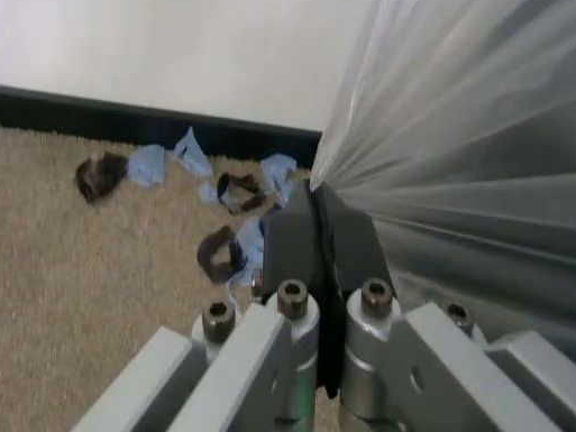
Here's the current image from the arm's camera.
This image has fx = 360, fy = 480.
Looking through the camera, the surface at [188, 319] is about 0.399m away.
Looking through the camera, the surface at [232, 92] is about 0.469m away.
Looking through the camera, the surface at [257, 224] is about 0.470m away.
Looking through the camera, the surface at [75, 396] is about 0.345m away.
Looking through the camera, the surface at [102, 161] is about 0.485m away.
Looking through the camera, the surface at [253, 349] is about 0.071m away.
